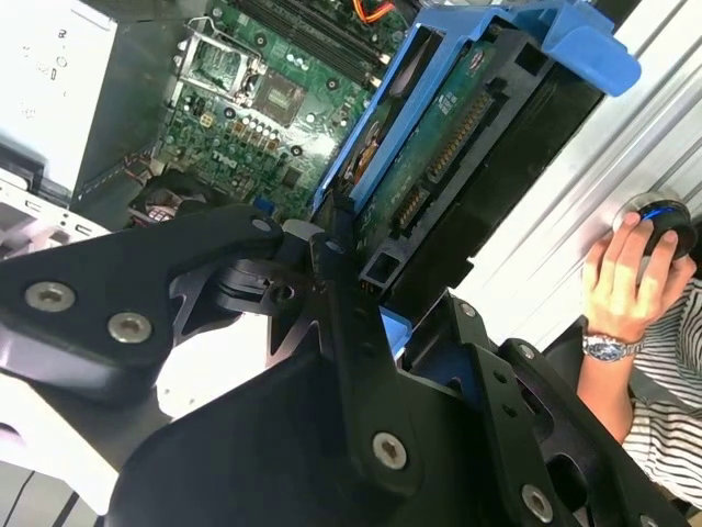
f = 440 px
(1) checking depth order, the spot at pixel (47, 311) or the spot at pixel (470, 298) nearer the camera?
Solution: spot at pixel (47, 311)
(2) Tell me the distance from the viewpoint to the spot at pixel (162, 286). In millimeters, please. Leave out the unit.
Solution: 80
(3) the spot at pixel (315, 238) vs the spot at pixel (631, 311), which is further away
Solution: spot at pixel (631, 311)
(4) the spot at pixel (642, 432) vs the spot at pixel (240, 37), which is further away
Solution: spot at pixel (642, 432)
(5) dist the spot at pixel (47, 311) to the spot at pixel (240, 37), in millimeters? Leave out the unit.
Solution: 395
